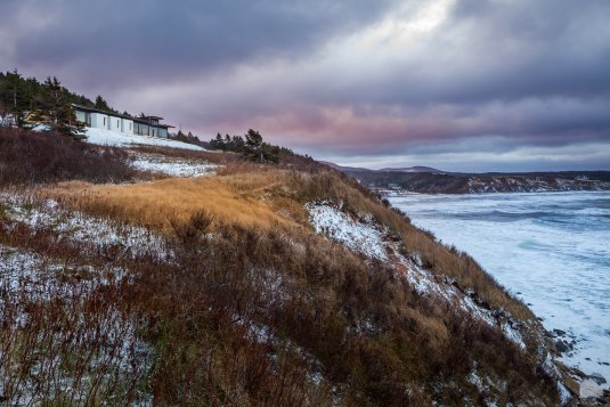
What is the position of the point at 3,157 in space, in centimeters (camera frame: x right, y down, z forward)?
(-1303, -197, 1582)

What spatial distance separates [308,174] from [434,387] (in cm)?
1429

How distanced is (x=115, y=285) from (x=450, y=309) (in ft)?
29.9

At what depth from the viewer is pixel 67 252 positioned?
6.14 meters

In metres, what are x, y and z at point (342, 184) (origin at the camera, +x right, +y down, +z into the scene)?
(2.10, -1.08, 20.99)

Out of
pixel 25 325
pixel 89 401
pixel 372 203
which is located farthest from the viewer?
pixel 372 203

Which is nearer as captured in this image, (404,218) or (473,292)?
(473,292)

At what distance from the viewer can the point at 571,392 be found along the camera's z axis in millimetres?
9524

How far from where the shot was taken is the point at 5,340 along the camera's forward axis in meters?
3.40

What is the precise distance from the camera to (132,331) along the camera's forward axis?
13.7 ft

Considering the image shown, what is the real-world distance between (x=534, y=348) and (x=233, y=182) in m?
13.2

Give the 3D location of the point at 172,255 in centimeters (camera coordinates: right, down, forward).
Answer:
(-267, 106, 747)

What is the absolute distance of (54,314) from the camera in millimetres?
3893

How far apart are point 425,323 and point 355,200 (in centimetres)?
1112

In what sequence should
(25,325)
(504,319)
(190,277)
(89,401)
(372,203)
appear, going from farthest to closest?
(372,203) → (504,319) → (190,277) → (25,325) → (89,401)

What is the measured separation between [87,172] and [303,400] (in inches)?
745

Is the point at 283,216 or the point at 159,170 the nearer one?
the point at 283,216

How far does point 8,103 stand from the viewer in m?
42.9

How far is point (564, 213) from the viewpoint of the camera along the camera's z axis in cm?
5347

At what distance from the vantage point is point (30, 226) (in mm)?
7490

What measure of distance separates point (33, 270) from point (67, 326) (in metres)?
2.24

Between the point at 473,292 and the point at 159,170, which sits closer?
the point at 473,292

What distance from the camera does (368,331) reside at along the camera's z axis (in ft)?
24.7
